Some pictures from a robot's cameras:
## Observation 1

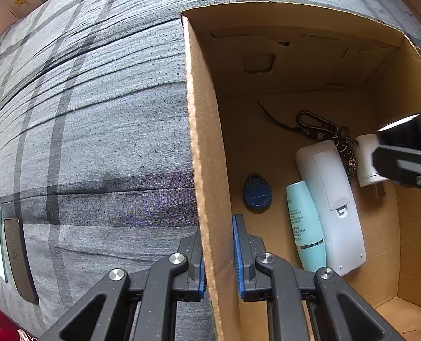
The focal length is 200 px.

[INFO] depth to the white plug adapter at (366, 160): 149 millimeters
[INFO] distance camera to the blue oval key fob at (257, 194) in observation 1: 174 millimeters
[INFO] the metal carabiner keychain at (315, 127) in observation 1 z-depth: 181 millimeters
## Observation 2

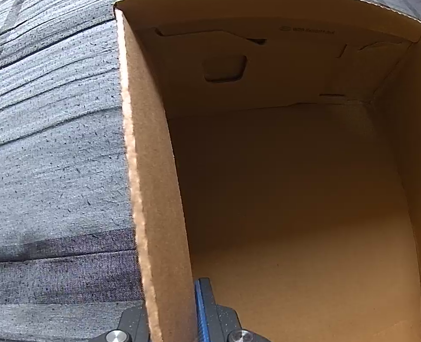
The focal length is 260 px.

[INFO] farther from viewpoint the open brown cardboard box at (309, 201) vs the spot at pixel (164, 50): the open brown cardboard box at (309, 201)
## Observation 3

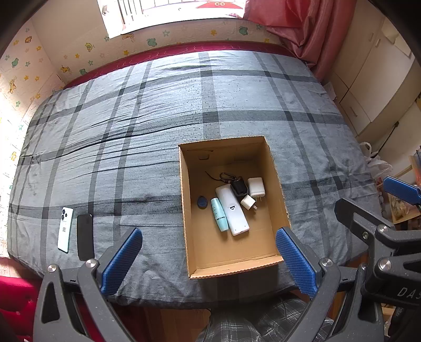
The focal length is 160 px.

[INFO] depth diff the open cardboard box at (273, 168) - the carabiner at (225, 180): -104 millimeters
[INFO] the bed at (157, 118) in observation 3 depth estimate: 567 millimeters
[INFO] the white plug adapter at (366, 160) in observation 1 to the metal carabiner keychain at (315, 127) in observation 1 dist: 65 millimeters
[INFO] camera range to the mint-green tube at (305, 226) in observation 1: 147 millimeters
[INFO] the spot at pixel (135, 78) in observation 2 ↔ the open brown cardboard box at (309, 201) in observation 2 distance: 152 millimeters
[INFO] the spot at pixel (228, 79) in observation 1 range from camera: 172 millimeters
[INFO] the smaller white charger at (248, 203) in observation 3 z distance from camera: 403 millimeters
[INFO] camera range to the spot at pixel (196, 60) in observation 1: 102 millimeters
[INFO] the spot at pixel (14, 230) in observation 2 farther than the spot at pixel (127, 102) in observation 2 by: 89 millimeters
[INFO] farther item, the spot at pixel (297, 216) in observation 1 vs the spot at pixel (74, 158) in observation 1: the spot at pixel (74, 158) in observation 1
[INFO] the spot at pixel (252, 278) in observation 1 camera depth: 72 millimeters
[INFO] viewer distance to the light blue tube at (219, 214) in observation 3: 397 millimeters
